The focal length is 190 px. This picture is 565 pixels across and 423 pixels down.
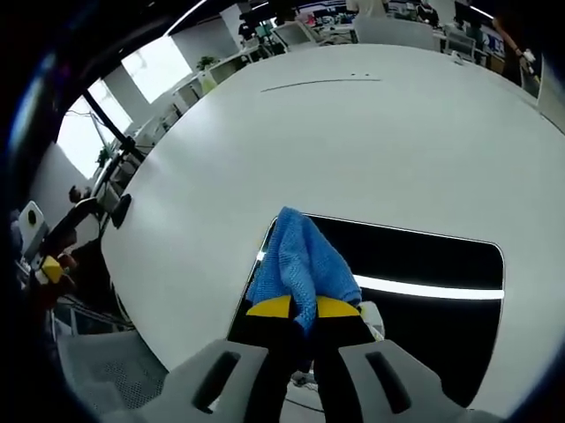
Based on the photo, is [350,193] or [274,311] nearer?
[274,311]

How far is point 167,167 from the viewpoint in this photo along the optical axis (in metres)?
0.359

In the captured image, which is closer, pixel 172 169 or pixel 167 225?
pixel 167 225

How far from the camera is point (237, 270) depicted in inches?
6.50

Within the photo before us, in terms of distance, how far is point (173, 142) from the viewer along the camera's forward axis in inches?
17.79

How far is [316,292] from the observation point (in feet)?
0.334

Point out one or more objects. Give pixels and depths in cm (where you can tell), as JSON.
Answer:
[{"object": "dark rectangular mirror", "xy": [424, 264]}, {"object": "blue cleaning cloth", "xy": [300, 264], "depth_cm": 10.3}, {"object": "broad white round table", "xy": [371, 141], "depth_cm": 19.6}]

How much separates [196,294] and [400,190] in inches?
9.04

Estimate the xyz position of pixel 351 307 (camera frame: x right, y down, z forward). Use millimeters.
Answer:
(31, 49, 86)

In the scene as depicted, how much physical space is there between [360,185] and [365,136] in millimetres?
80

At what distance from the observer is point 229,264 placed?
17.1 cm

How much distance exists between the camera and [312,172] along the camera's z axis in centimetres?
19.8

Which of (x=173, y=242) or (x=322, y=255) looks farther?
(x=173, y=242)

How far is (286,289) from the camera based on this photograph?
0.102 m

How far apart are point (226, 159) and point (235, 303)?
0.703 ft

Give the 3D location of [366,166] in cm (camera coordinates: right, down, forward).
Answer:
(7.7, -5.0, 17.9)

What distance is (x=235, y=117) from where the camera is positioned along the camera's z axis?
0.357 m

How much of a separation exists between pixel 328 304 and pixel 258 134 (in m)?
0.270
